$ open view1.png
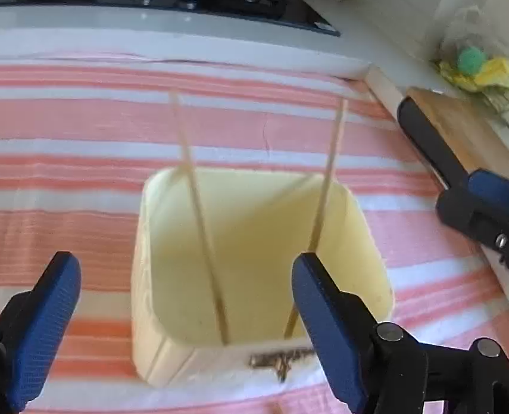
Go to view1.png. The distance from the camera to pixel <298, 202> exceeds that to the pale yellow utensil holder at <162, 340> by 11.4 cm.
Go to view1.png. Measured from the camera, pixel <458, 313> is 40.3 cm away.
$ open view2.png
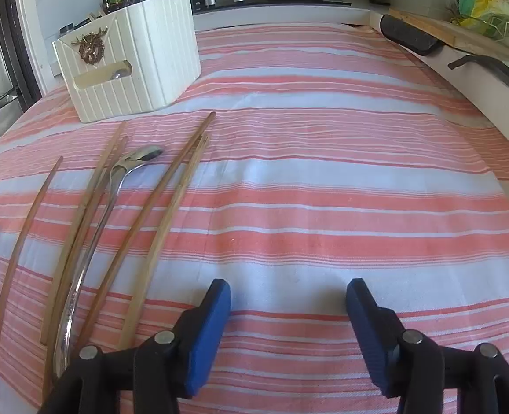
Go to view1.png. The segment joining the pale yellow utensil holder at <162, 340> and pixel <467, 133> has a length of 61.6 cm.
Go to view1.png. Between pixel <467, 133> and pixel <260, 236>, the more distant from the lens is pixel <467, 133>.
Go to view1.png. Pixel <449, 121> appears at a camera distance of 57.4 cm.
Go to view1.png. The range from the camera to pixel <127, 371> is 25.5 cm.
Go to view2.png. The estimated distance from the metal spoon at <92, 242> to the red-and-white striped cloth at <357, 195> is 17.0 cm.
